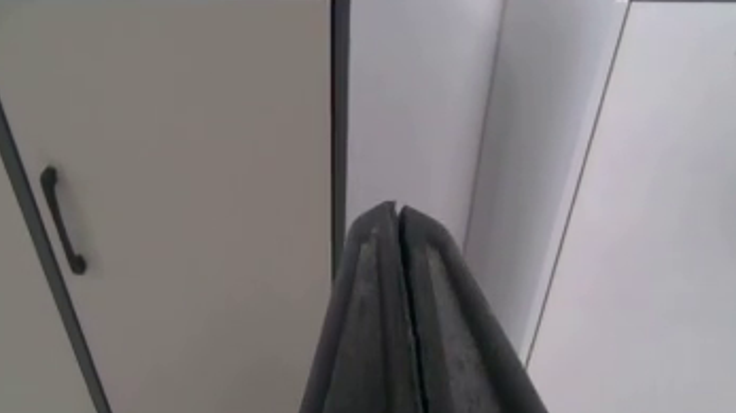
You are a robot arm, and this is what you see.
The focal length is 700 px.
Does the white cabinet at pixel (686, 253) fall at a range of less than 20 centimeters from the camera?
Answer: no
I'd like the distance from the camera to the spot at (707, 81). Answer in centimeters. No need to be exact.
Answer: It's roughly 50 centimeters from the lens.
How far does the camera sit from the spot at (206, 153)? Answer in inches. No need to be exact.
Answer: Depth: 21 inches.
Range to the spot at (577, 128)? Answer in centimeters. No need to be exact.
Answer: Somewhere near 53 centimeters.
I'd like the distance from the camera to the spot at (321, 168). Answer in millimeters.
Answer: I'd estimate 538 millimeters.
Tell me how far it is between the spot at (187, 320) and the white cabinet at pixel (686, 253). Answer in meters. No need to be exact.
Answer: About 0.45 meters apart.
